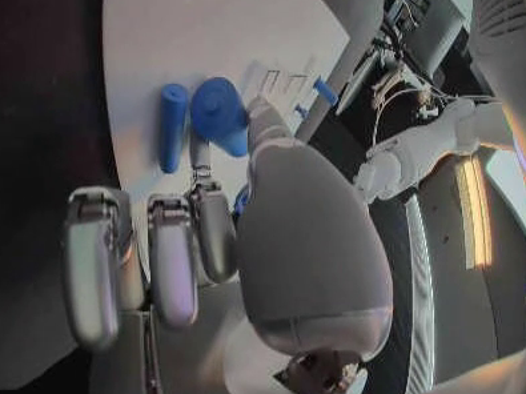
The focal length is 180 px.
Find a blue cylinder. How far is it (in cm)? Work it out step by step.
Position in the image: (172, 124)
Endpoints: (173, 84), (173, 172)
Size in the image = 172 - 84 = 88 px
Real size ≈ 4.7 cm
Depth = focal length * real size / size in the image = 180 * 4.7 / 88 = 9.6 cm
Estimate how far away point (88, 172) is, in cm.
8.4
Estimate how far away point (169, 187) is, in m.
0.157
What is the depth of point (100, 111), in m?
0.071
